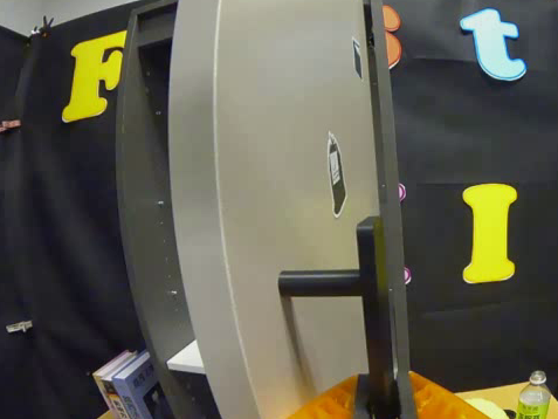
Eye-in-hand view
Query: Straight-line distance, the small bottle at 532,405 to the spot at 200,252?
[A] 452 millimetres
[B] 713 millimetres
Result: [B]
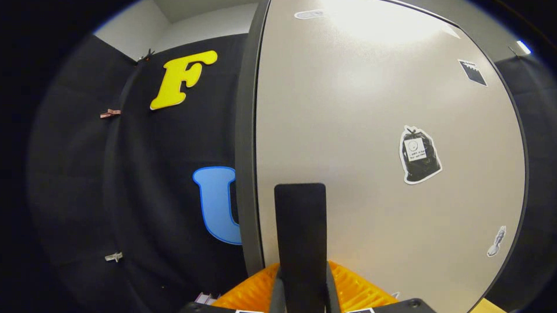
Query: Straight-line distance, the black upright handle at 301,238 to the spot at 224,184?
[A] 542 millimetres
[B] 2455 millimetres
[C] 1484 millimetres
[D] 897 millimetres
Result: [A]
